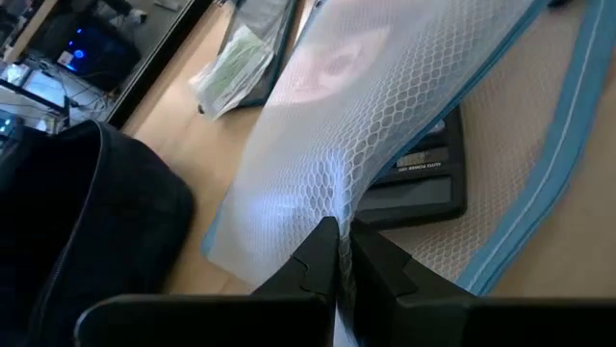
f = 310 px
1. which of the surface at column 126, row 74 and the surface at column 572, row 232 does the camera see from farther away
The surface at column 126, row 74
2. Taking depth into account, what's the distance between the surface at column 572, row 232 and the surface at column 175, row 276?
Approx. 12.0 inches
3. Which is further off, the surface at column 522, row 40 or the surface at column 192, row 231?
The surface at column 192, row 231
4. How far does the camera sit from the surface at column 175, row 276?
Approx. 11.8 inches
